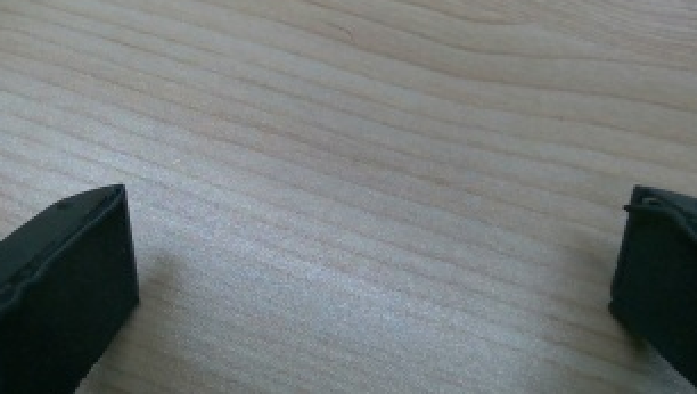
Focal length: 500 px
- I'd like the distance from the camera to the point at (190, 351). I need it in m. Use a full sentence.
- In this image, the depth of the point at (190, 351) is roughly 0.093 m.
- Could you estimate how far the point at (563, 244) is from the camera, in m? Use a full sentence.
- The distance from the camera to the point at (563, 244) is 0.103 m.
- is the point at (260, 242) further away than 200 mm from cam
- No
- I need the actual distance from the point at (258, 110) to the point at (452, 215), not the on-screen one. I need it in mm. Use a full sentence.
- In the real scene, the point at (258, 110) and the point at (452, 215) are separated by 50 mm, point to point.
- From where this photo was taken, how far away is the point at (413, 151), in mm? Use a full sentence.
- The camera is separated from the point at (413, 151) by 111 mm.
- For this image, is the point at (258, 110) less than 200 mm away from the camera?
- Yes
